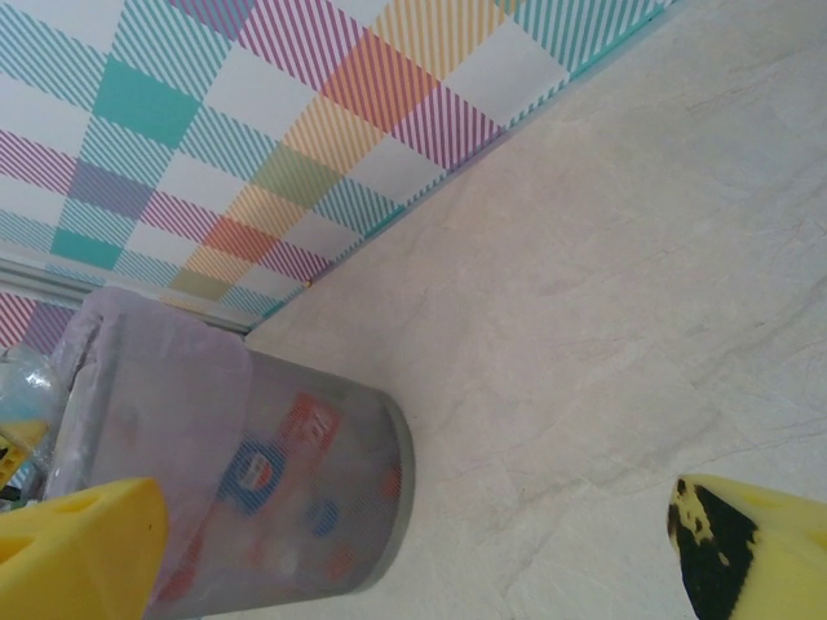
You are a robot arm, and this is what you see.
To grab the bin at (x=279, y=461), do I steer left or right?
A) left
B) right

A) left

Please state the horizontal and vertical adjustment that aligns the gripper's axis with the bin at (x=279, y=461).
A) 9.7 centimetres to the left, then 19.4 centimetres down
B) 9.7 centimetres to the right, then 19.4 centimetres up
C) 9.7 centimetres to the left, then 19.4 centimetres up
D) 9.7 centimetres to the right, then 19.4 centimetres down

A) 9.7 centimetres to the left, then 19.4 centimetres down

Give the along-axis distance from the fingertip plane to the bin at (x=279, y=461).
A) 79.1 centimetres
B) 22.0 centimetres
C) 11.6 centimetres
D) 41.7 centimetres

B) 22.0 centimetres

